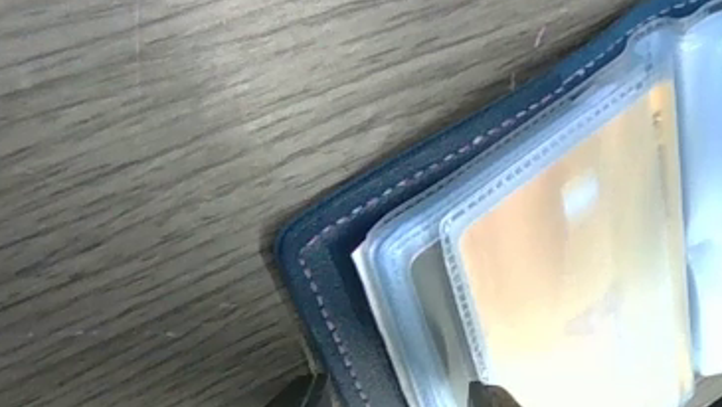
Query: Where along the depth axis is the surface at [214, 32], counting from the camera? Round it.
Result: Around 12 centimetres.
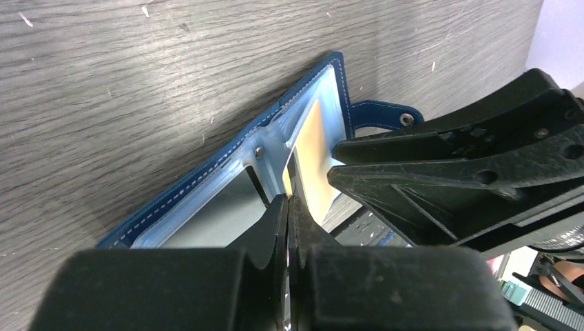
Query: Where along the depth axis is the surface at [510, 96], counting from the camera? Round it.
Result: Around 16 centimetres.
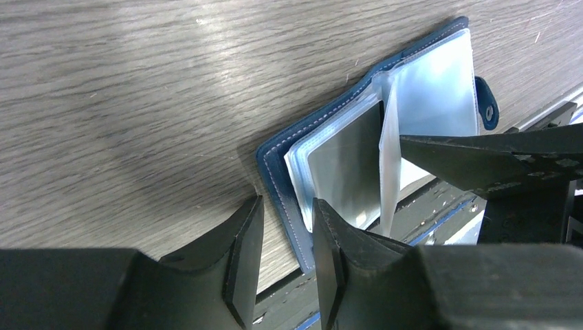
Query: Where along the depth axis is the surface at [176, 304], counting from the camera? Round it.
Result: Around 5 centimetres.
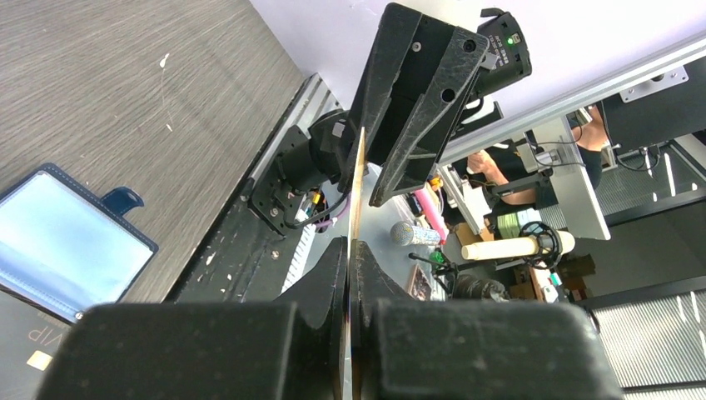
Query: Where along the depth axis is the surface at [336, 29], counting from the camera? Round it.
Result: Around 67 centimetres.
